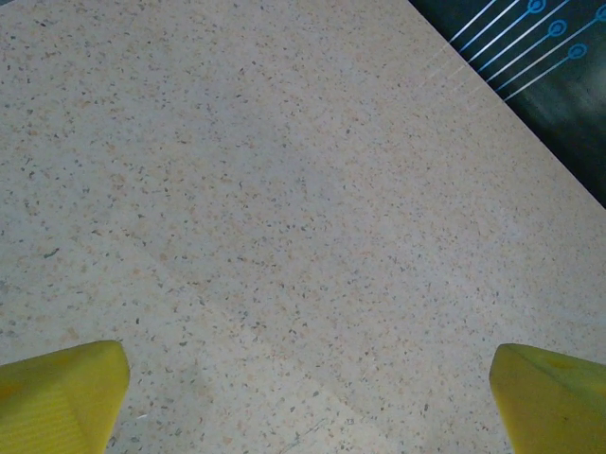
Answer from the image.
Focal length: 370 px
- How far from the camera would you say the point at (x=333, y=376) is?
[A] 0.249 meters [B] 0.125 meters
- A
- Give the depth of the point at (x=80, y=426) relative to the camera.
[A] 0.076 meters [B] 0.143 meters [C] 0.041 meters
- A
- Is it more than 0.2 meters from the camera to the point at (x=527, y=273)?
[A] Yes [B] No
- A
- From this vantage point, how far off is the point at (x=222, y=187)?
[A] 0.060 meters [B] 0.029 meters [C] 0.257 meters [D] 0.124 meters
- C
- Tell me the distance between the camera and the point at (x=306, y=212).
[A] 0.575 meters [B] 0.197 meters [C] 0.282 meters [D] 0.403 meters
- C
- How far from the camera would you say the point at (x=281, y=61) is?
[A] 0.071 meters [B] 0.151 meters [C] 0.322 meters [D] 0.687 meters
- C
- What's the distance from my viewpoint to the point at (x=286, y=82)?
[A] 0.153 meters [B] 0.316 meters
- B
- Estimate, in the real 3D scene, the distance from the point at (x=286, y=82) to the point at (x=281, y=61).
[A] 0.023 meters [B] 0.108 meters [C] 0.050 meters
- A
